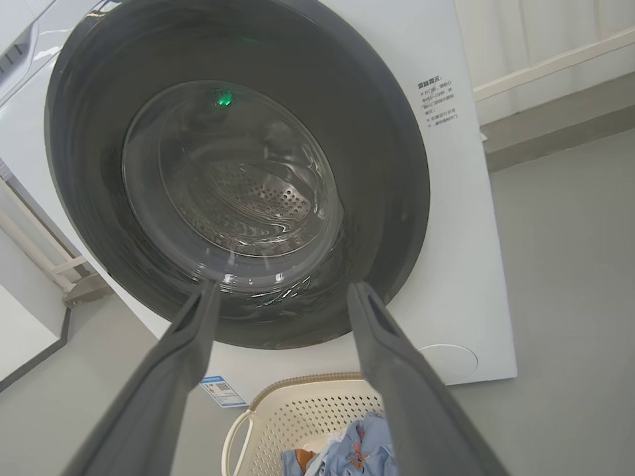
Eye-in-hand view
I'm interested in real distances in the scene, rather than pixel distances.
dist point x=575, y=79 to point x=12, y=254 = 105 inches
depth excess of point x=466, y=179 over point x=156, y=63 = 2 inches
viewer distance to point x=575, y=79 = 49 inches
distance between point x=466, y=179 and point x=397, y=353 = 14 inches
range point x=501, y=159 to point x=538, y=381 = 32 inches
